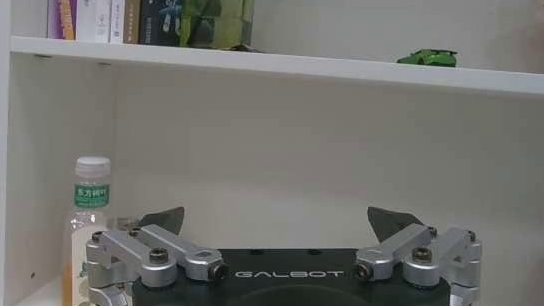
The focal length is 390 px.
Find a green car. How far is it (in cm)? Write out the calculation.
Location: (442, 58)
Opposite edges: (408, 56), (455, 59)
Apparent span = sqrt((455 - 408)**2 + (59 - 56)**2) = 47 px
Real span ~ 4.9 cm
Distance from the camera = focal length * real span / apparent span = 390 * 4.9 / 47 = 40.7 cm
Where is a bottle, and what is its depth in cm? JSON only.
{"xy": [87, 219], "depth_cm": 47.2}
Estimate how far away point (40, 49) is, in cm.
45.1
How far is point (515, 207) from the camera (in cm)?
58.2
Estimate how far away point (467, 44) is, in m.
0.58
